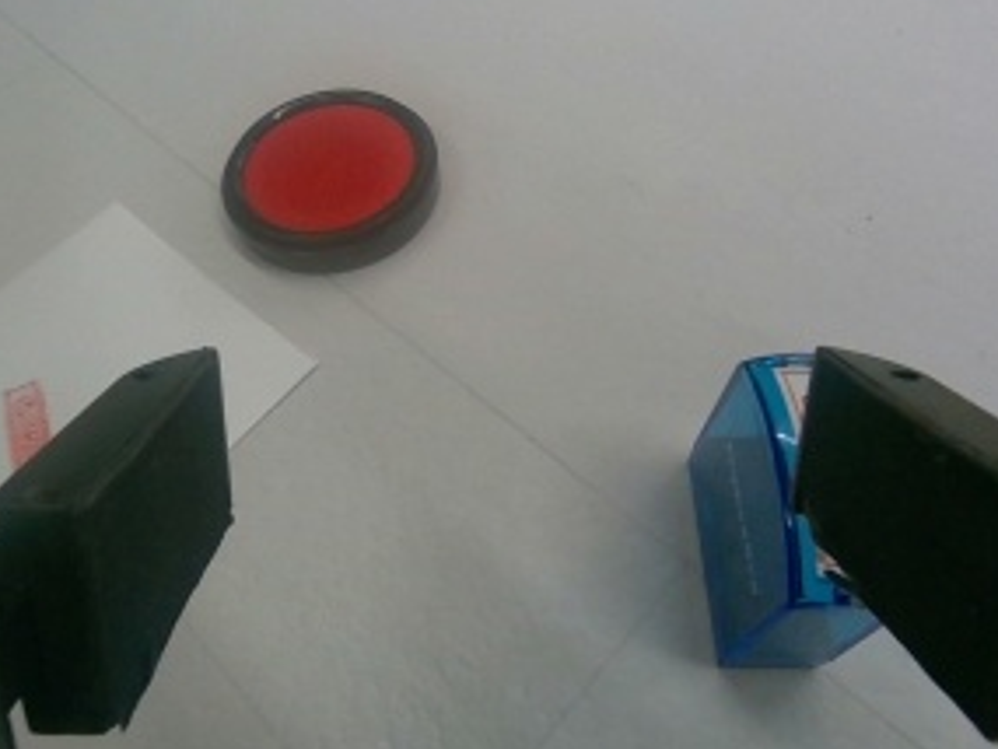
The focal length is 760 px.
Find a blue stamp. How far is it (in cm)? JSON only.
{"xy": [758, 537], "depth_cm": 14.0}
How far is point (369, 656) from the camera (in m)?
0.174
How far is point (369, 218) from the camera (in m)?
0.226
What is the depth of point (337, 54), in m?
0.287
